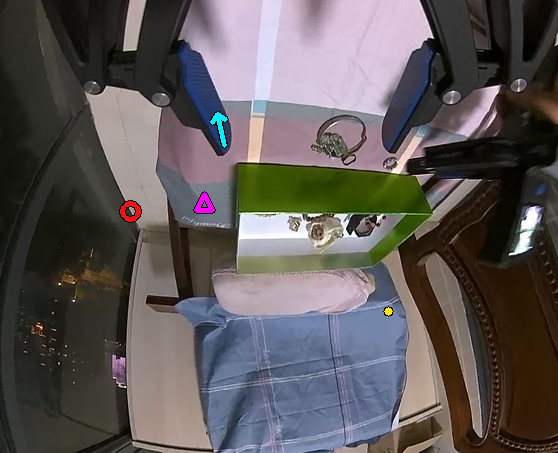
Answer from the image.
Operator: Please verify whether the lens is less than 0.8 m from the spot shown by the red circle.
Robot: nope
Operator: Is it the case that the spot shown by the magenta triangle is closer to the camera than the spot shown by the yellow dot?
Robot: yep
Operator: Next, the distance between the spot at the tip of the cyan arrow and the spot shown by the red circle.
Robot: Estimated: 1.229 m.
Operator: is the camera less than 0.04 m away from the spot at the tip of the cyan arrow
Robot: nope
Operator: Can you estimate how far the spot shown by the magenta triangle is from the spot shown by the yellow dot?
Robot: It's about 0.942 m.
